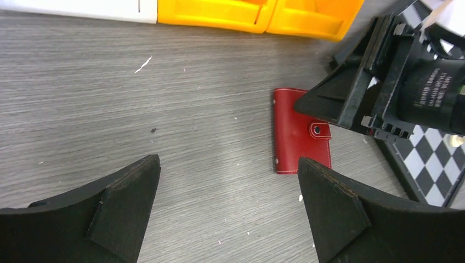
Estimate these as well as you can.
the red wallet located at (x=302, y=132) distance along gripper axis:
10cm.
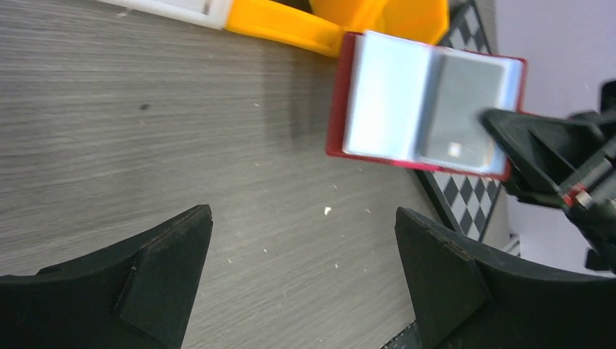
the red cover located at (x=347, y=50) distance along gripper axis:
16cm.
